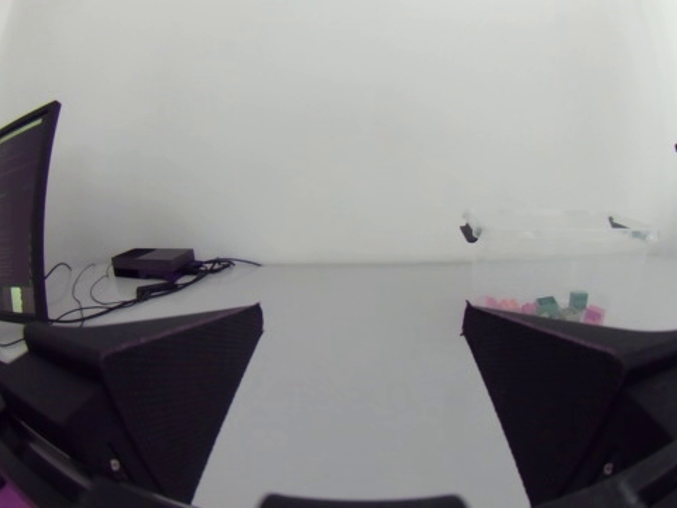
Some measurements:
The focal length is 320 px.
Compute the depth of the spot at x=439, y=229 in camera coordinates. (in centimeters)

~77 cm

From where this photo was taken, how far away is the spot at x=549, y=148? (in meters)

~0.67 m

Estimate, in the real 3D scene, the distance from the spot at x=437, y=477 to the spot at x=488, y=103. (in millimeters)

~771 mm

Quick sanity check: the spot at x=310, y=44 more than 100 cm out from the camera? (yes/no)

No

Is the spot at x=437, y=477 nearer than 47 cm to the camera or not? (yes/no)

Yes

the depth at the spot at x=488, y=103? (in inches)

~26 in

